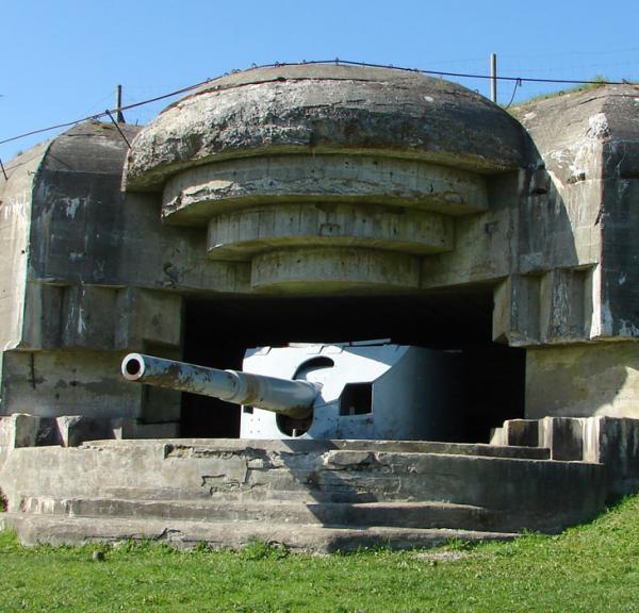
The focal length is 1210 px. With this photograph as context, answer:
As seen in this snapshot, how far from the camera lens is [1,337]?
566 inches

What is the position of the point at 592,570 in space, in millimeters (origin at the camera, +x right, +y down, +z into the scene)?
(2097, 2031, 9258)

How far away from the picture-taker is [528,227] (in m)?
13.2

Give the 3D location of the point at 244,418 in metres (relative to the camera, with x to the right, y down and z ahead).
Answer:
(-0.84, 1.25, 13.46)

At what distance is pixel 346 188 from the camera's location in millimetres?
12812

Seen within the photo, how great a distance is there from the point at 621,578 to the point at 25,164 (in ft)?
30.2

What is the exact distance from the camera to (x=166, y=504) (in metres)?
11.0

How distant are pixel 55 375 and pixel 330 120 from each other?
4.63 m

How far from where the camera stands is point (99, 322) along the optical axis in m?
14.3

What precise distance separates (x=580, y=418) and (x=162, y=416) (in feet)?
17.8

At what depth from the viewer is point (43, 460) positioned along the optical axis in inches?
500

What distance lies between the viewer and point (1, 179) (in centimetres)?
1548

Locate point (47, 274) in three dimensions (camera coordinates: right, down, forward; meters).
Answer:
(-3.18, -0.38, 14.08)

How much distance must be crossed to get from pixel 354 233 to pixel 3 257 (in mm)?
4458

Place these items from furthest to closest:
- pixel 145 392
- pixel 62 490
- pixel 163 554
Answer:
pixel 145 392 > pixel 62 490 > pixel 163 554

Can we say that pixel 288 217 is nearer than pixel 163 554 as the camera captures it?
No

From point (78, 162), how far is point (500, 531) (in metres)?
6.87

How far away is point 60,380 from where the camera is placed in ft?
47.3

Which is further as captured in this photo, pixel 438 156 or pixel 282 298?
pixel 282 298

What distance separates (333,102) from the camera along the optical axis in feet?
41.7

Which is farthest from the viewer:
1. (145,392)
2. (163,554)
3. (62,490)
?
(145,392)

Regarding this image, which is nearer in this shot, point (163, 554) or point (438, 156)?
point (163, 554)

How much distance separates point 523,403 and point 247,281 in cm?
489
